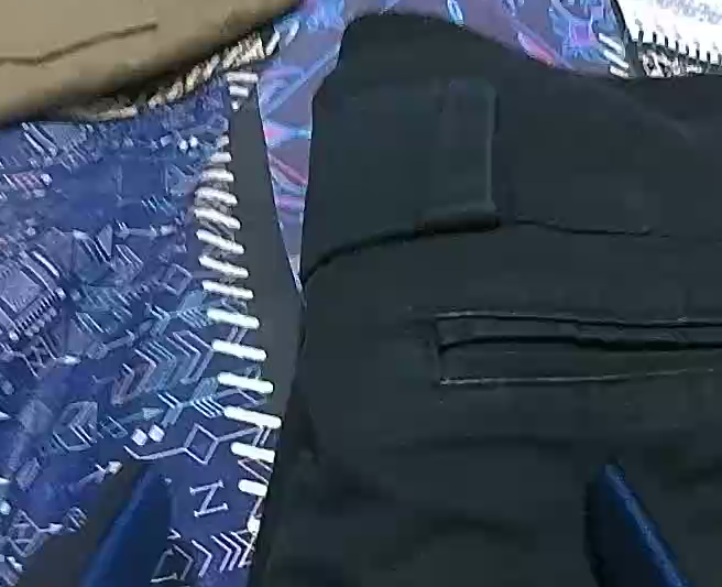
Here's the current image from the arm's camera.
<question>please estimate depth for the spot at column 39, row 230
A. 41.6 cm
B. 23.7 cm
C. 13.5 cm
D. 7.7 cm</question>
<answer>B.</answer>
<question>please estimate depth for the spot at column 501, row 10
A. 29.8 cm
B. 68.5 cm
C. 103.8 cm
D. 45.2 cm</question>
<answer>A.</answer>
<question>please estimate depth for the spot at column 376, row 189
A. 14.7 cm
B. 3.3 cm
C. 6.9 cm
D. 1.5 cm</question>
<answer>A.</answer>
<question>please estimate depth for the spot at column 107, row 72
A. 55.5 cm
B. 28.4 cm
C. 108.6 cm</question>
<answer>B.</answer>
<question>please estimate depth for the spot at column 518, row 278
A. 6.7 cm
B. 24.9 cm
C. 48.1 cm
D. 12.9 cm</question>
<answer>D.</answer>
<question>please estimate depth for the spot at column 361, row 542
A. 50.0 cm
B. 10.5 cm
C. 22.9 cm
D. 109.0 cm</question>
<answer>B.</answer>
